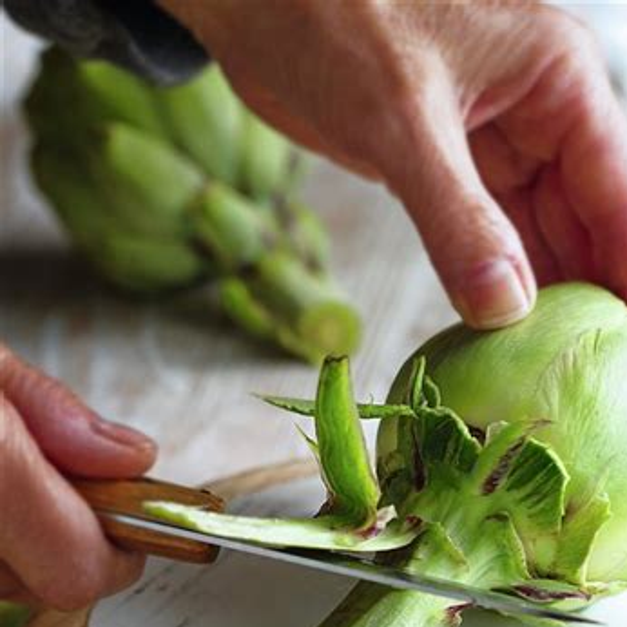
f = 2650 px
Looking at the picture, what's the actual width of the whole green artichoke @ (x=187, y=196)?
3.2 inches
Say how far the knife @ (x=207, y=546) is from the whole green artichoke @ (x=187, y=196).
13.6 inches
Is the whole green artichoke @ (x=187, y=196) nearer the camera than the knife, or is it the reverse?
the knife
